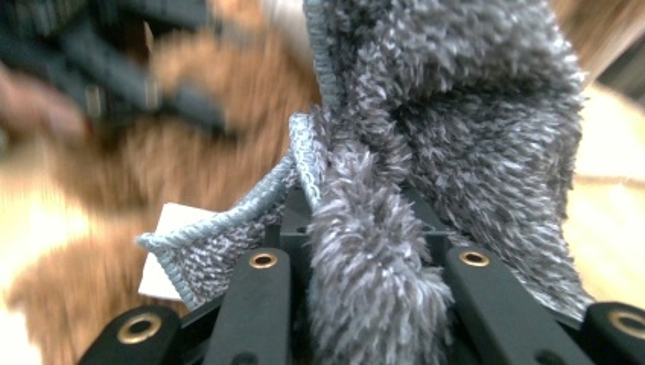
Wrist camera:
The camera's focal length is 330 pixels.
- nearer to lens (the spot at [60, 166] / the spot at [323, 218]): the spot at [323, 218]
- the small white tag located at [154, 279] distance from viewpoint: 179 mm
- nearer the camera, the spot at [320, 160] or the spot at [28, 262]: the spot at [320, 160]
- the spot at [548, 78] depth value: 94 mm
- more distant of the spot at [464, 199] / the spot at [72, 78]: the spot at [72, 78]
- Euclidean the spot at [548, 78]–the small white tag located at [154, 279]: 196 mm
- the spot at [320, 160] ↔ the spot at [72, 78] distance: 154 mm
